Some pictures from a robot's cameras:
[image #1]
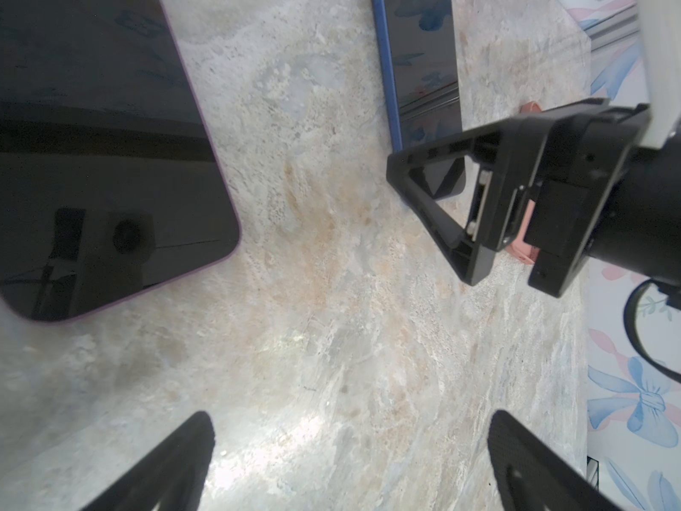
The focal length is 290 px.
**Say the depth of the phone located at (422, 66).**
approx. 18.6 cm

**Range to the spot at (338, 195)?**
approx. 16.0 cm

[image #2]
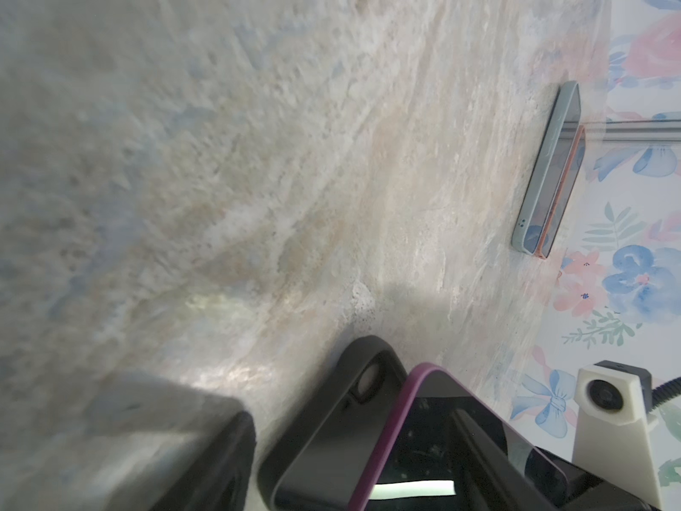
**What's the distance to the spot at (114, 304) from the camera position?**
approx. 6.3 cm

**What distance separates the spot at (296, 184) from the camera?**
approx. 8.8 cm

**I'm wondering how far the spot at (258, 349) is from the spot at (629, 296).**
approx. 79.9 cm

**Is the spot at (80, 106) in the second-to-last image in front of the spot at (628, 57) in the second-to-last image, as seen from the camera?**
yes

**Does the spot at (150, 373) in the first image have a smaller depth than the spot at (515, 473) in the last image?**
no

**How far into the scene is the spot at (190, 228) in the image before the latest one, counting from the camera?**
approx. 11.1 cm

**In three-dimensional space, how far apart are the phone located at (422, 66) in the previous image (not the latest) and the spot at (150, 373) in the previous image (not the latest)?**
approx. 21.5 cm

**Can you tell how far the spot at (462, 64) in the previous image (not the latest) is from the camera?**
approx. 22.9 cm

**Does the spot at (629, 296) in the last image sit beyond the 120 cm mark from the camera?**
no

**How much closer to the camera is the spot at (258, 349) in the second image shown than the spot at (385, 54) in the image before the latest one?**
7.8 cm

